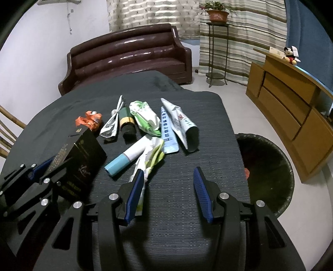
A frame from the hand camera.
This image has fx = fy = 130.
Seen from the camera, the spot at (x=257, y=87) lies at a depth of 109.4 cm.
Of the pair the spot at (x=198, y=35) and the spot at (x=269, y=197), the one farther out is the spot at (x=198, y=35).
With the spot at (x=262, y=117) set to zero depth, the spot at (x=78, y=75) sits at 35.4 cm.
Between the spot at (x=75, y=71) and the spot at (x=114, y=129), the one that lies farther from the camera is the spot at (x=75, y=71).
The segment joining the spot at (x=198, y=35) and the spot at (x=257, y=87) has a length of 127.8 cm.
